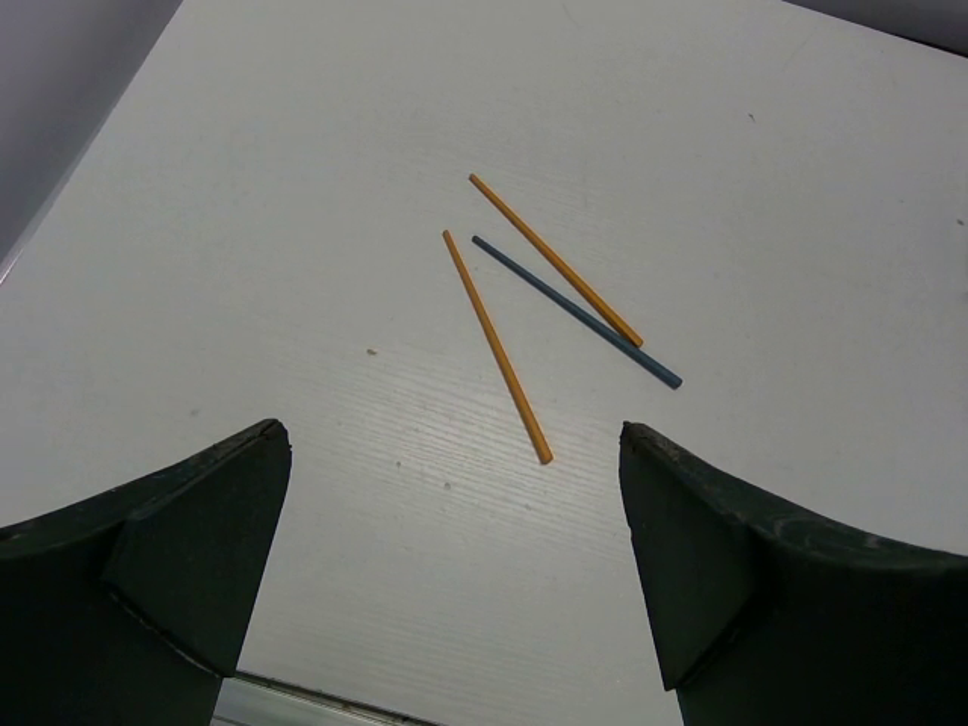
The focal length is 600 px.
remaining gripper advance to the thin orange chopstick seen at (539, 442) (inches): 5
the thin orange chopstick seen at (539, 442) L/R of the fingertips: right
